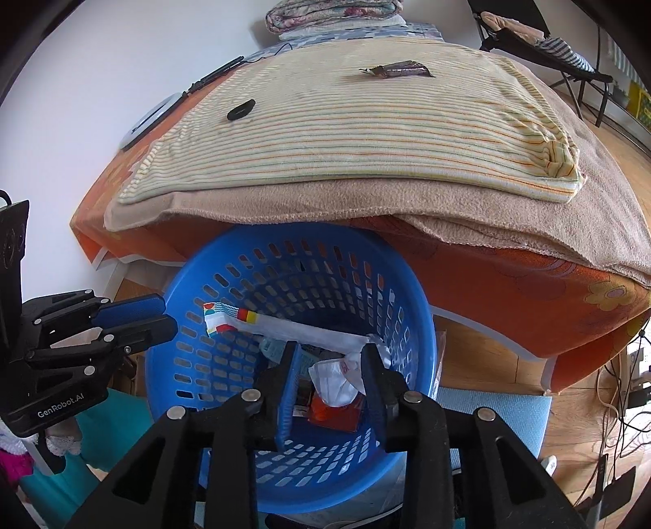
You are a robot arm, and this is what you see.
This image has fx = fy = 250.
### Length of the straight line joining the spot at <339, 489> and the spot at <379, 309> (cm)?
About 19.1 cm, straight-line.

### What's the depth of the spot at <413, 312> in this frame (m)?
It's 0.161 m away.

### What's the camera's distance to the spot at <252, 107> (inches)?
I'd estimate 9.0 in.

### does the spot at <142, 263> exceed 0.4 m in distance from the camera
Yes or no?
yes

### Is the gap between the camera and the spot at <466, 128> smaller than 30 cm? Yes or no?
yes

